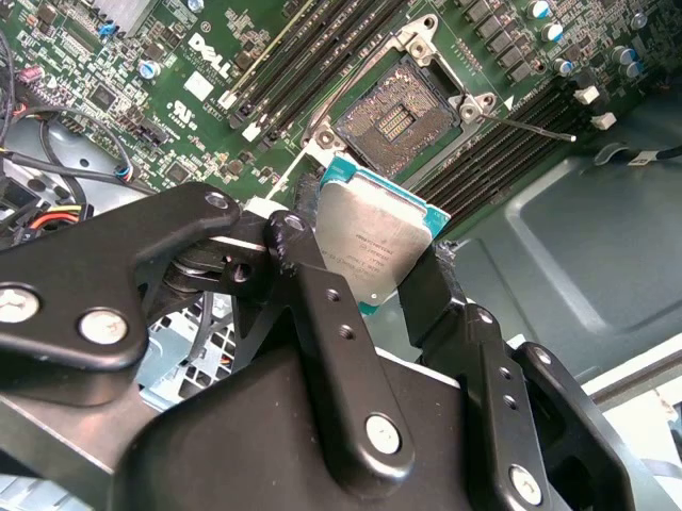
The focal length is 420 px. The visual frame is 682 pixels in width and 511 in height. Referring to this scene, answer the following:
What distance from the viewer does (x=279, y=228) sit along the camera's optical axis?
113mm

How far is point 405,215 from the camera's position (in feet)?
0.454

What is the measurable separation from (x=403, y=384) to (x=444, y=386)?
0.039 ft

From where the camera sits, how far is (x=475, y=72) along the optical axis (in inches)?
9.33

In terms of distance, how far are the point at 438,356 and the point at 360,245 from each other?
47mm

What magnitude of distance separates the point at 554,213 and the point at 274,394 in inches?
9.10

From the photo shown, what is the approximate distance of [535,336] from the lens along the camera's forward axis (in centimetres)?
19.8

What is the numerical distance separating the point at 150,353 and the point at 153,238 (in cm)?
18.2

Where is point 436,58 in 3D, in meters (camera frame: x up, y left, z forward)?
(0.108, -0.053, 0.231)

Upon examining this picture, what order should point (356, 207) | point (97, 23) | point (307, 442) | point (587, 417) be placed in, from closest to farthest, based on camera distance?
point (307, 442), point (587, 417), point (356, 207), point (97, 23)

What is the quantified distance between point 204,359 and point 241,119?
0.562 feet

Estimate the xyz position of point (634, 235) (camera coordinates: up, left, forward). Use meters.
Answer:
(0.008, -0.141, 0.200)

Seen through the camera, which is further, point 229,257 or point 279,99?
point 279,99

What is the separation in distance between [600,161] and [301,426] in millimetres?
249

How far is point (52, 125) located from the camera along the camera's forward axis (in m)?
0.268

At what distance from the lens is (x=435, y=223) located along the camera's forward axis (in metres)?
0.142

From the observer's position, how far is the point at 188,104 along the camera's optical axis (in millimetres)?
248

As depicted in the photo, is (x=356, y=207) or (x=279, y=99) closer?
(x=356, y=207)

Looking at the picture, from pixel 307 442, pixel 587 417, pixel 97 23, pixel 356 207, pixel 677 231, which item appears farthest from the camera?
pixel 97 23

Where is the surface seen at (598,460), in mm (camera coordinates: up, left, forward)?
(-44, -55, 88)

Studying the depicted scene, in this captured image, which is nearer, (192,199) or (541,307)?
(192,199)

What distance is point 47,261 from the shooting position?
0.067 metres

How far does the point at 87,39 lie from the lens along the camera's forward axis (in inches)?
9.03
